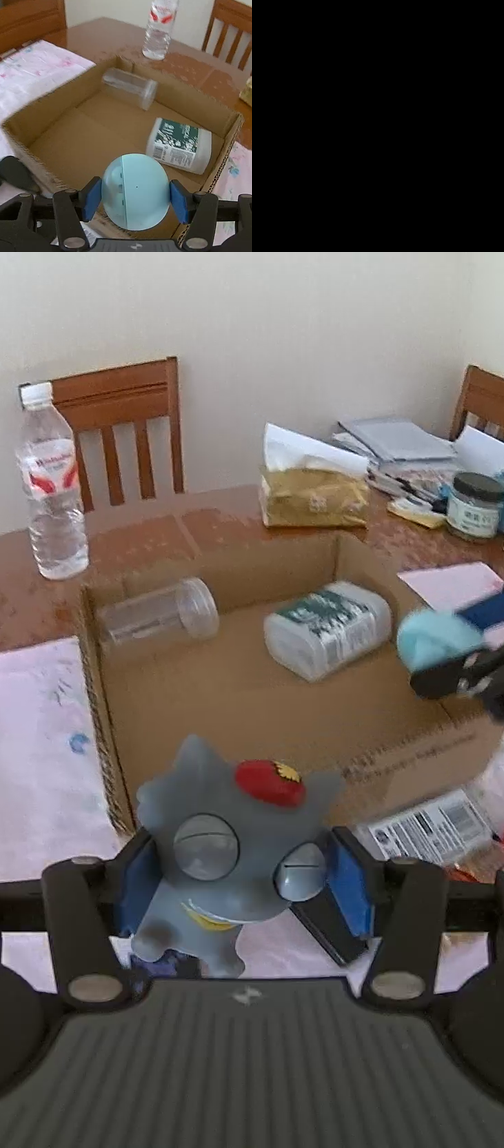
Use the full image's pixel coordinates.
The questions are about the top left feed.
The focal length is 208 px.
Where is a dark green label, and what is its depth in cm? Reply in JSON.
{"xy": [179, 146], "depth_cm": 26.5}
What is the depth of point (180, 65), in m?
0.515
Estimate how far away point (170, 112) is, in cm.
37.4
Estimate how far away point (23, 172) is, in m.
0.263
